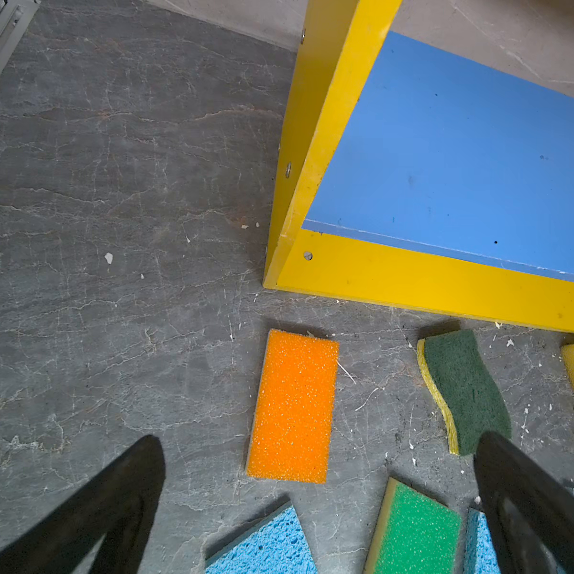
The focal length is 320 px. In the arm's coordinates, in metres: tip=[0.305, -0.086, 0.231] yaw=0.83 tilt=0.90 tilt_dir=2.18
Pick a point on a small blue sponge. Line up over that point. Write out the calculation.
Small blue sponge: pixel (271, 548)
Where the gripper would land: (258, 434)
Gap right in the picture ≈ 0.016 m
Gap up in the picture ≈ -0.077 m
Picture right, in the arm's axes = (cos(yaw), sin(yaw)) = (cos(0.83), sin(0.83)) = (0.675, 0.738)
Picture up, in the arm's axes = (-sin(yaw), cos(yaw)) = (-0.738, 0.675)
Move = gap right × picture right + gap up × picture up = 0.016 × (0.675, 0.738) + (-0.077) × (-0.738, 0.675) = (0.068, -0.040) m
Goal = tip + move = (0.305, -0.086) + (0.068, -0.040) = (0.373, -0.126) m
Length of the move = √(0.068² + (-0.040)²) = 0.079 m
Lined up before moving (within 0.02 m)? 0.079 ≥ 0.02, so no
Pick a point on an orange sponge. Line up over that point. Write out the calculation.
Orange sponge: pixel (291, 433)
Where the gripper would land: (258, 434)
Gap right in the picture ≈ 0.027 m
Gap up in the picture ≈ 0.000 m
Picture right, in the arm's axes = (cos(yaw), sin(yaw)) = (cos(0.83), sin(0.83)) = (0.675, 0.738)
Picture up, in the arm's axes = (-sin(yaw), cos(yaw)) = (-0.738, 0.675)
Move = gap right × picture right + gap up × picture up = 0.027 × (0.675, 0.738) + 0.000 × (-0.738, 0.675) = (0.018, 0.020) m
Goal = tip + move = (0.305, -0.086) + (0.018, 0.020) = (0.323, -0.066) m
Length of the move = √(0.018² + 0.020²) = 0.027 m
Lined up before moving (within 0.02 m)? 0.027 ≥ 0.02, so no
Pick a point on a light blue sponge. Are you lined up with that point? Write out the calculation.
Light blue sponge: pixel (479, 546)
Where the gripper would land: (258, 434)
Gap right in the picture ≈ 0.206 m
Gap up in the picture ≈ -0.091 m
Picture right, in the arm's axes = (cos(yaw), sin(yaw)) = (cos(0.83), sin(0.83)) = (0.675, 0.738)
Picture up, in the arm's axes = (-sin(yaw), cos(yaw)) = (-0.738, 0.675)
Move = gap right × picture right + gap up × picture up = 0.206 × (0.675, 0.738) + (-0.091) × (-0.738, 0.675) = (0.206, 0.091) m
Goal = tip + move = (0.305, -0.086) + (0.206, 0.091) = (0.511, 0.005) m
Length of the move = √(0.206² + 0.091²) = 0.225 m
Lined up (within 0.02 m)? 0.225 ≥ 0.02, so no
